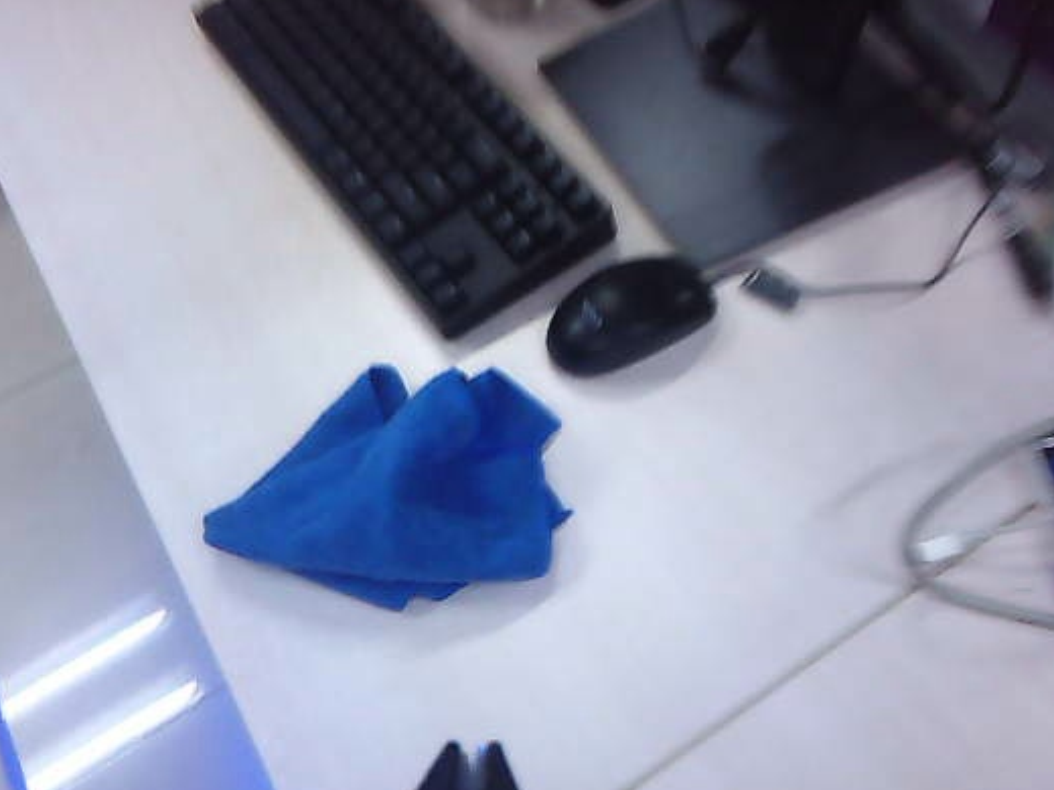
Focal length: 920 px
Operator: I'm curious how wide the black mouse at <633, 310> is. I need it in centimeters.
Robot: About 6.1 cm.
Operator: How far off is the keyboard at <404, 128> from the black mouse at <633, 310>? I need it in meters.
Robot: About 0.213 m.
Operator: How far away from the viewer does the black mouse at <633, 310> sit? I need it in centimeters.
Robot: About 55.9 cm.
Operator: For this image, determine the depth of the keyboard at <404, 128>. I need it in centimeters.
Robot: About 63.3 cm.
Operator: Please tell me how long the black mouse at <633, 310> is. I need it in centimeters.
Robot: About 10.9 cm.
